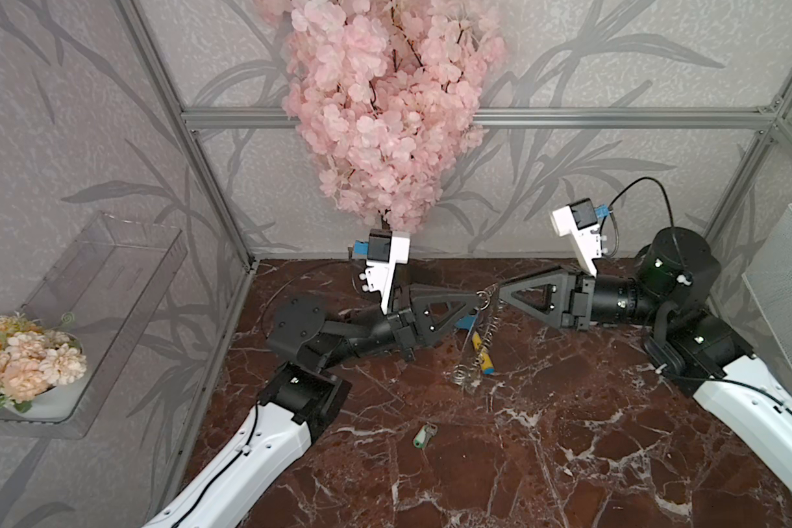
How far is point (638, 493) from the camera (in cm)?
86.0
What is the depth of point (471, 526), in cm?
82.3
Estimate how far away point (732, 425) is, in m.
0.490
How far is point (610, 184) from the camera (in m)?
1.123
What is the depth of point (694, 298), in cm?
50.2
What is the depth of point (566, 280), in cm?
53.3
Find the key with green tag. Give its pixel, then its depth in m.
(426, 432), 0.929 m
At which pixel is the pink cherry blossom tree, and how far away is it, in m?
(384, 104), 0.763 m
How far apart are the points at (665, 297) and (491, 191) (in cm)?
67.5
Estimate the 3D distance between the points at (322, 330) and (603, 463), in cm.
64.3
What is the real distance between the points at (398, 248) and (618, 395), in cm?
65.9
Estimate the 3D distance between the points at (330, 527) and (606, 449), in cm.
52.2
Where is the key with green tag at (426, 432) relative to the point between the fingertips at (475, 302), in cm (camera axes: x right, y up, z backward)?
-7.8, -25.5, -35.5
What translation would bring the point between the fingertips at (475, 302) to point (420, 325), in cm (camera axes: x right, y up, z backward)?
-6.5, -2.6, 1.6
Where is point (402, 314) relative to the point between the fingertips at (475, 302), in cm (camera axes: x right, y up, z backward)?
-8.3, -1.2, 5.1
